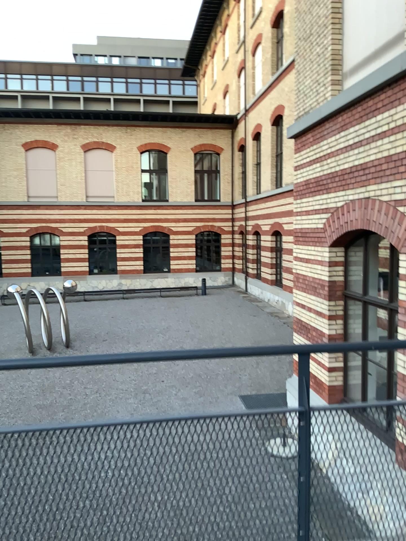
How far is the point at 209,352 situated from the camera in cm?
133

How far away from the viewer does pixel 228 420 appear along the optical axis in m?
1.47

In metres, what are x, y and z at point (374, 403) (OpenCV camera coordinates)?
(0.59, 0.48, 1.53)

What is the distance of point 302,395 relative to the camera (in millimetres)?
1492

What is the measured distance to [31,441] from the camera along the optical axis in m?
1.38

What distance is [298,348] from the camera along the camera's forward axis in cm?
147

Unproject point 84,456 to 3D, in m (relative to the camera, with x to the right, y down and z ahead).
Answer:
(-0.37, 0.60, 1.40)

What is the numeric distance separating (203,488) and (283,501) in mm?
287

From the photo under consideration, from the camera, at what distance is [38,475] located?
139 centimetres

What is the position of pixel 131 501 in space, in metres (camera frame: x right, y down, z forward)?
(-0.23, 0.76, 1.44)

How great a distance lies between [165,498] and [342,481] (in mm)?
611

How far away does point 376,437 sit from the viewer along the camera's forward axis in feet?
5.06

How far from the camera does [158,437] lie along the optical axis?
1.44 meters

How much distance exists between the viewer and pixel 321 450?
1522mm
